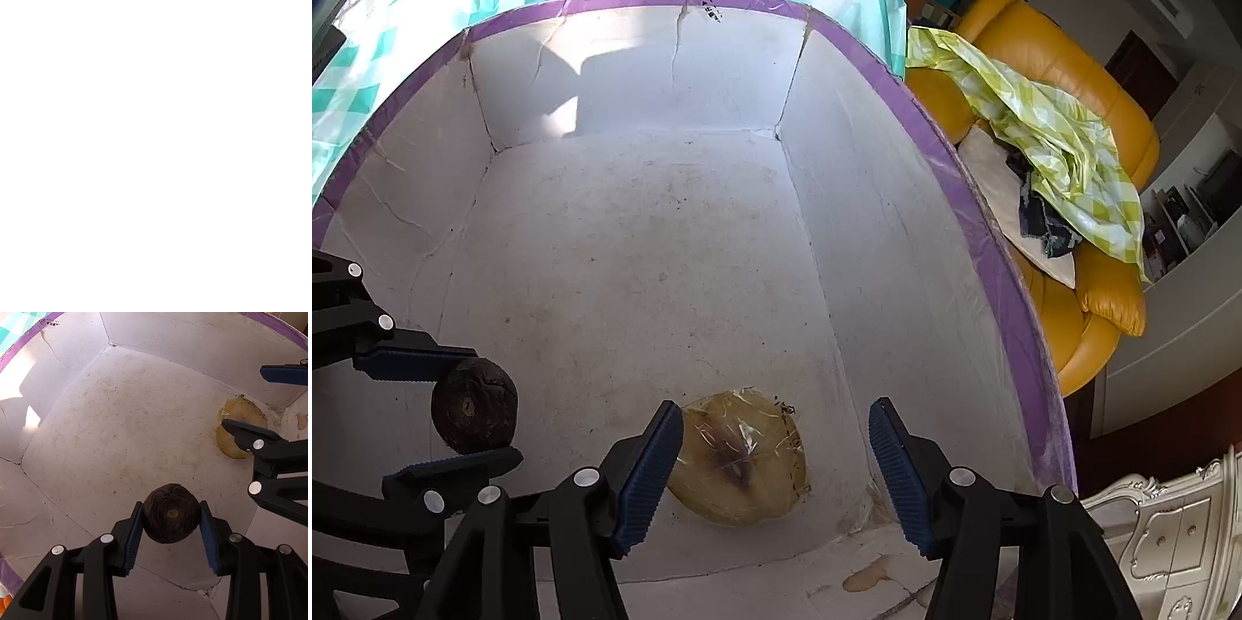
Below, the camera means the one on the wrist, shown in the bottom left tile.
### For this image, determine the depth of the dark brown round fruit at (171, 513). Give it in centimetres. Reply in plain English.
The dark brown round fruit at (171, 513) is at a depth of 10.6 cm.

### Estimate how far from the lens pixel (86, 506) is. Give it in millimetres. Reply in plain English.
Pixel (86, 506) has a depth from the camera of 168 mm.

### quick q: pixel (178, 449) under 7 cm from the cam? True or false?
False

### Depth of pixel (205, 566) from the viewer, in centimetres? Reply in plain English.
From where the picture was taken, pixel (205, 566) is about 14.1 cm away.

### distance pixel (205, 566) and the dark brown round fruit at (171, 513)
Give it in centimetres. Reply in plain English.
From pixel (205, 566) to the dark brown round fruit at (171, 513) it is 8.5 cm.

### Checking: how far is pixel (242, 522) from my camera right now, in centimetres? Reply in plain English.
The depth of pixel (242, 522) is 14.8 cm.

